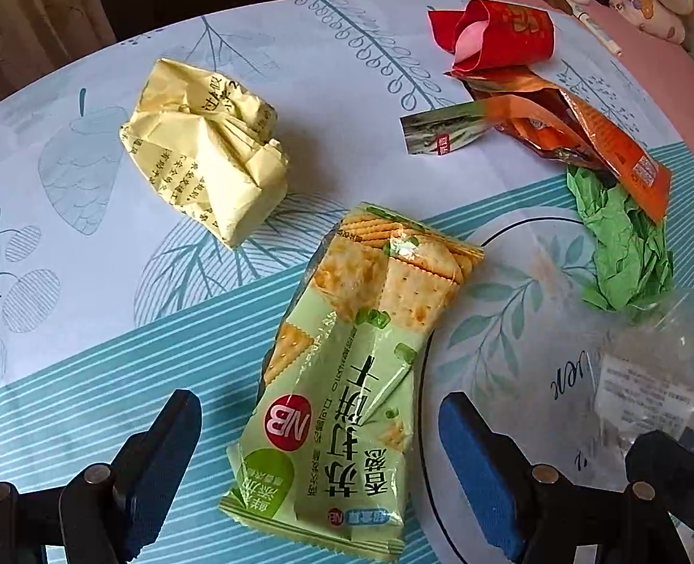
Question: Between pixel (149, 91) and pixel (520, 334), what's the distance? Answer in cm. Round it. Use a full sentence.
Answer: Pixel (149, 91) and pixel (520, 334) are 18 cm apart.

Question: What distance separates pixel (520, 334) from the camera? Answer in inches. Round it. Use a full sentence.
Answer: In camera coordinates, pixel (520, 334) has a depth of 6 in.

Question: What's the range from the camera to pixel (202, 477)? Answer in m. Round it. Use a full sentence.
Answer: The z-distance from the camera to pixel (202, 477) is 0.11 m.

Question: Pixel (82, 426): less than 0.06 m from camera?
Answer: no

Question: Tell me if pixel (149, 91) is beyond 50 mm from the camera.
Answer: yes

